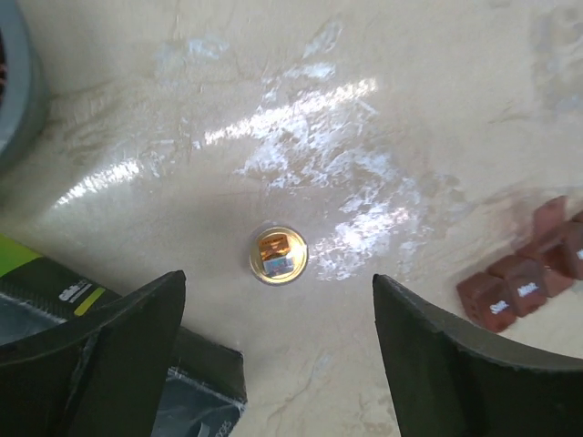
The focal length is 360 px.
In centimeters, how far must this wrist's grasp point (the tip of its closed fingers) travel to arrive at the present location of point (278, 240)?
7.5

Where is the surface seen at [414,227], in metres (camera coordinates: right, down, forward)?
(0.085, 0.004, 0.257)

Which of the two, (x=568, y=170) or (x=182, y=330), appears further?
(x=568, y=170)

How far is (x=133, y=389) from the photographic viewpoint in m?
0.099

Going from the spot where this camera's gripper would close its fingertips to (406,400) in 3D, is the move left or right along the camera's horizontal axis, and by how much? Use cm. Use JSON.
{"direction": "right", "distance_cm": 4.1}

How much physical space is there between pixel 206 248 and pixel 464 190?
0.189 metres

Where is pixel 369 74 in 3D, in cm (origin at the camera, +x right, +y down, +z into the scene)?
(4.8, -9.8, 23.5)

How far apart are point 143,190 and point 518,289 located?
266 mm

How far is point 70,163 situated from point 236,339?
150 millimetres

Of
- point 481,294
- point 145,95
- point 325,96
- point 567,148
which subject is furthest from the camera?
point 567,148

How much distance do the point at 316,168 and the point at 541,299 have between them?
0.194 metres

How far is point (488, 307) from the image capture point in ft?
0.828

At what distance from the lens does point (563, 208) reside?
243 millimetres

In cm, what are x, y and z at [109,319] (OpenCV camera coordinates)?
(-4.8, 2.5, 9.0)

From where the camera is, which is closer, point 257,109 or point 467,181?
point 257,109

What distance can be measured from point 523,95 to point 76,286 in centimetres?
32.4

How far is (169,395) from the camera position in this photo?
0.181m

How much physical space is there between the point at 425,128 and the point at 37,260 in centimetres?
25.5

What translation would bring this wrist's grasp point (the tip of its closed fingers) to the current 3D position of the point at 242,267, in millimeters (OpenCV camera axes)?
(-28, 6, 87)

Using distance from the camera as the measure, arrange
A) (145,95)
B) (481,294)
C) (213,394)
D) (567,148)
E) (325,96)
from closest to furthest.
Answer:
(213,394), (145,95), (325,96), (481,294), (567,148)

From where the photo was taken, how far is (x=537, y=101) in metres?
0.264

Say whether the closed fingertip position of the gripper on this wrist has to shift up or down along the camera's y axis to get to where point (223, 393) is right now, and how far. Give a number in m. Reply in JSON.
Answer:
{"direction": "down", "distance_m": 0.068}

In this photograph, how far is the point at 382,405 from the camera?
0.891 ft

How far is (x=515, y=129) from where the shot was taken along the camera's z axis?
263 mm

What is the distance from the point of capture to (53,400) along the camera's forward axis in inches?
2.62

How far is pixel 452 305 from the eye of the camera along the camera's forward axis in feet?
0.895

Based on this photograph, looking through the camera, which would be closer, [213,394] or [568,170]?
[213,394]
